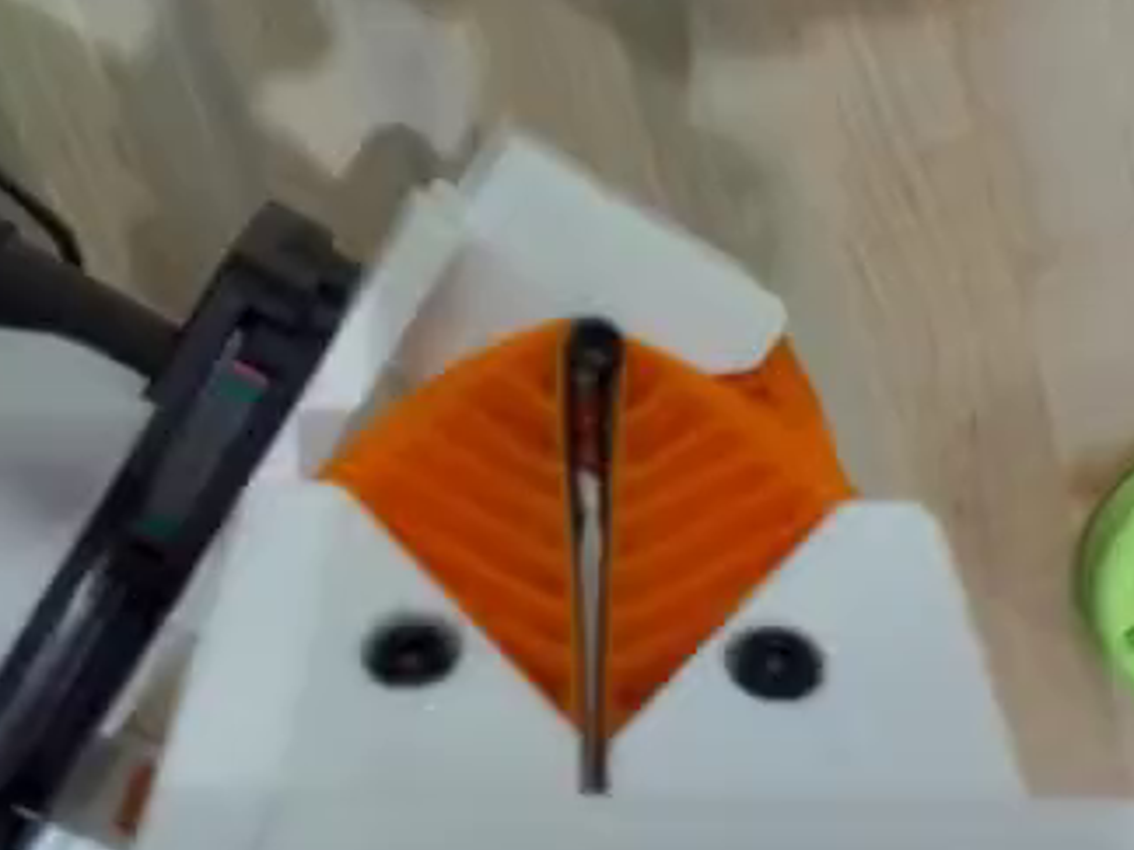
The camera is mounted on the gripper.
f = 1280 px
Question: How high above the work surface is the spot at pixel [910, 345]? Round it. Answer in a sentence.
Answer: Its height is 0 cm.

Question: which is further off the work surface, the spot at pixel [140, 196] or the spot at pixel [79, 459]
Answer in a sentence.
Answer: The spot at pixel [79, 459] is higher.

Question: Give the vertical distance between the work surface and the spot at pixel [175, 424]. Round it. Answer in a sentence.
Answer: It's 19 cm up.

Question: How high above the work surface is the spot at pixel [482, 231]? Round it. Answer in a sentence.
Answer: Its height is 18 cm.

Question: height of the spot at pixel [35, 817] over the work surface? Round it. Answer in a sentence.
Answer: It's 19 cm up.

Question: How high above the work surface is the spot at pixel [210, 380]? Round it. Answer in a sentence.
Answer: It's 19 cm up.

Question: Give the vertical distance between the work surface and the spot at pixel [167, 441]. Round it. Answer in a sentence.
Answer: It's 19 cm up.

